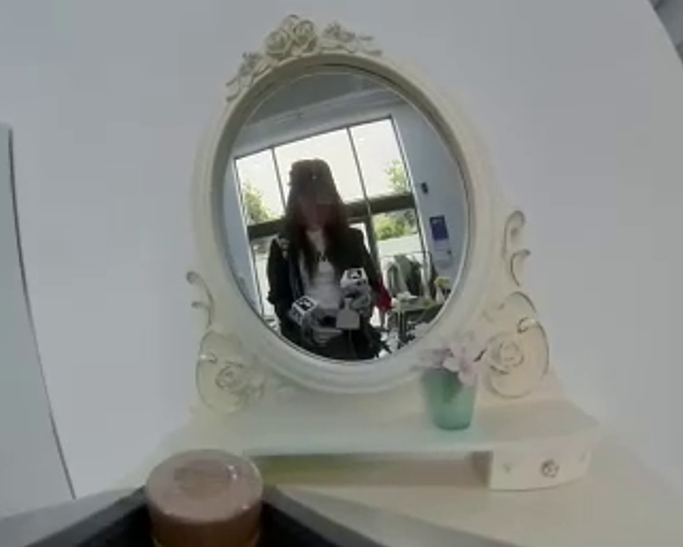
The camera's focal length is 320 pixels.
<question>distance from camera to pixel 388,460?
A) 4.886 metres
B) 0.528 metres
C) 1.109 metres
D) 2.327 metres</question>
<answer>B</answer>
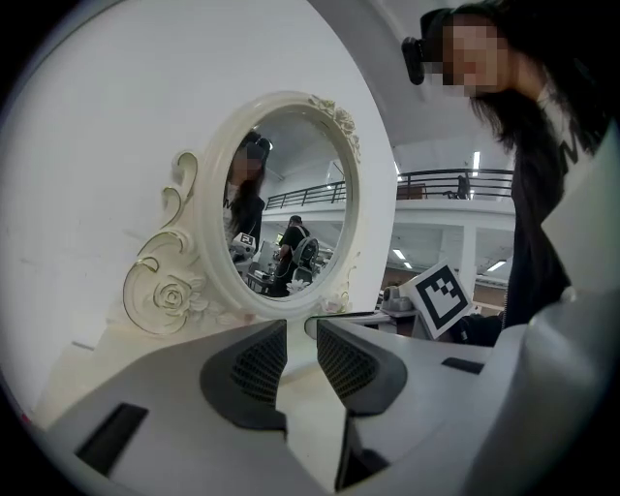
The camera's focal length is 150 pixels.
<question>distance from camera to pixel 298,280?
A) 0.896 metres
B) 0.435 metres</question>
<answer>B</answer>
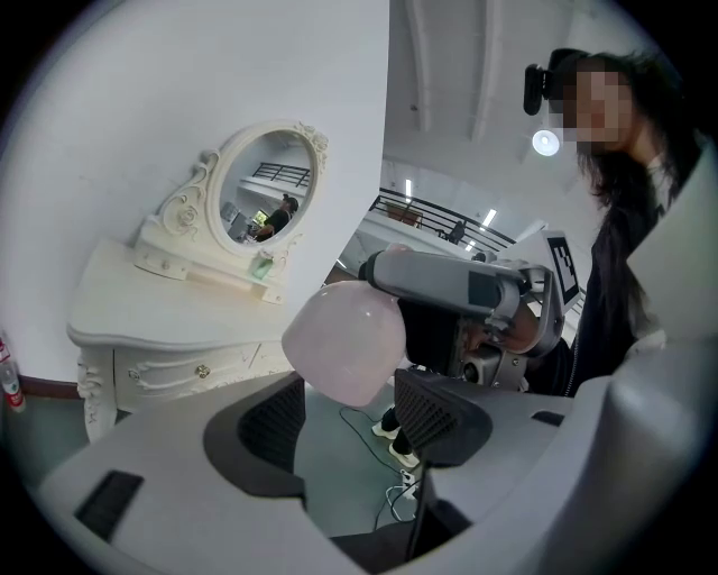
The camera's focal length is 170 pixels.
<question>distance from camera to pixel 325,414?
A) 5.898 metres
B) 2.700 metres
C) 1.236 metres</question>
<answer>C</answer>
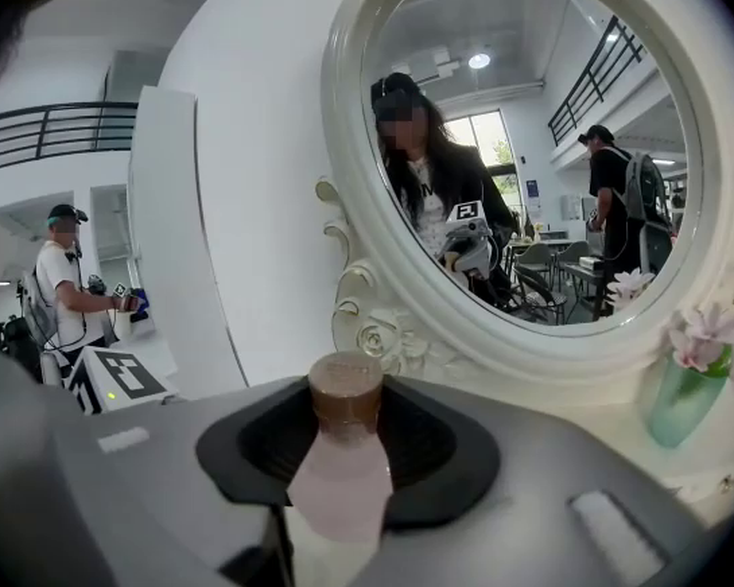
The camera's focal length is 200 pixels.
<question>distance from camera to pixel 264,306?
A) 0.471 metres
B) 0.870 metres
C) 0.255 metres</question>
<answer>A</answer>
